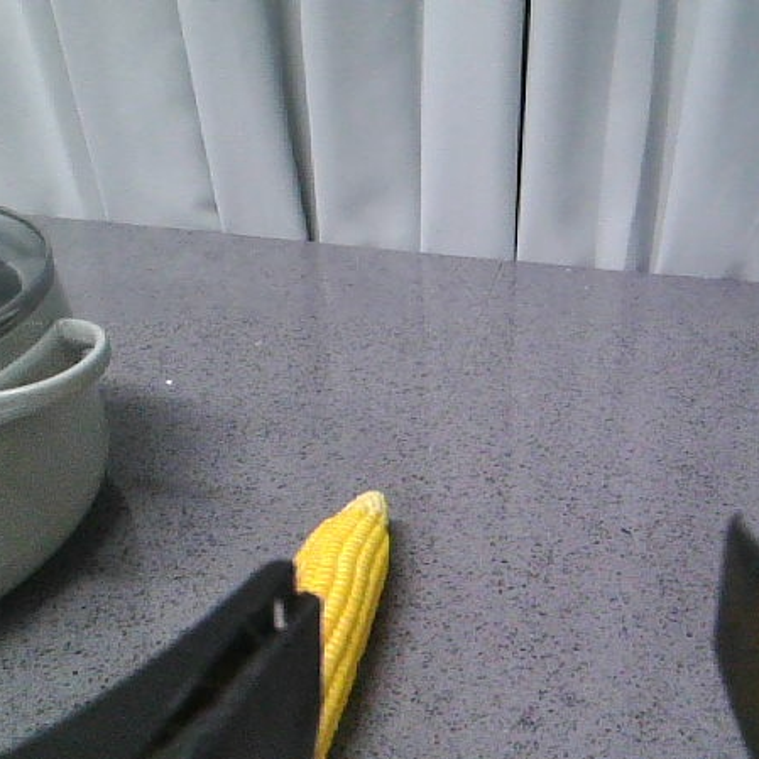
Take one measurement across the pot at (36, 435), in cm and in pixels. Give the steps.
Physical span ≈ 17.0 cm
Opposite edges: (36, 229), (36, 567)
Span in the image = 567 − 229 = 338 px
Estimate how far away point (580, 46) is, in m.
0.69
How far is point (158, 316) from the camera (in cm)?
65.9
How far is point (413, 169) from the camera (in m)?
0.77
